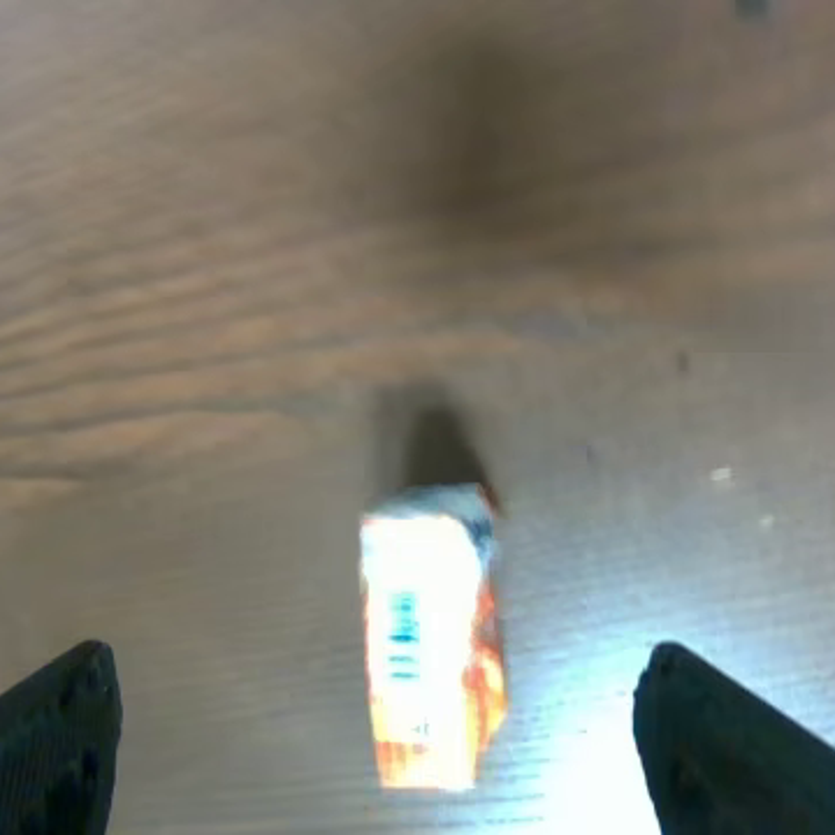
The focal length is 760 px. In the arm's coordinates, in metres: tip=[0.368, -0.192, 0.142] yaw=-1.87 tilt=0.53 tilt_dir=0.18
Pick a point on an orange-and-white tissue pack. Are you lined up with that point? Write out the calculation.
Orange-and-white tissue pack: pixel (434, 650)
Where the gripper would land: (467, 554)
Gap right in the image ≈ -0.008 m
Gap up in the image ≈ -0.024 m
Image right, in the arm's axes = (cos(yaw), sin(yaw)) = (cos(-1.87), sin(-1.87)) = (-0.295, -0.956)
Image up, in the arm's axes = (-sin(yaw), cos(yaw)) = (0.956, -0.295)
Move = gap right · image right + gap up · image up = -0.008 · (-0.295, -0.956) + (-0.024) · (0.956, -0.295) = (-0.021, 0.015) m
Goal = tip + move = (0.368, -0.192) + (-0.021, 0.015) = (0.347, -0.177) m
Length of the move = √((-0.021)² + 0.015²) = 0.026 m
Lined up (within 0.02 m)? 0.026 ≥ 0.02, so no
